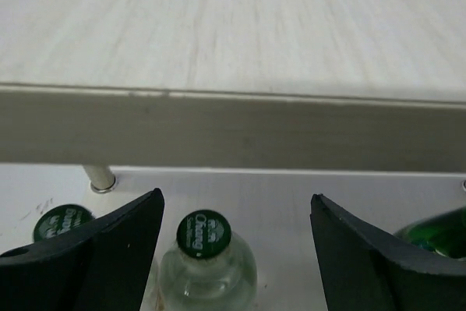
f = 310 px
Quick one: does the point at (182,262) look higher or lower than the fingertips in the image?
In the image, the point at (182,262) appears lower than the fingertips.
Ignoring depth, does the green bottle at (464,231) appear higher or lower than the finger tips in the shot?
In the shot, the green bottle at (464,231) appears lower than the finger tips.
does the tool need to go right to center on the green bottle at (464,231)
yes
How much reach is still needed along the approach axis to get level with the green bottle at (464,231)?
Along the tool axis, the green bottle at (464,231) sits beyond the tool tip by 0.7 centimeters.
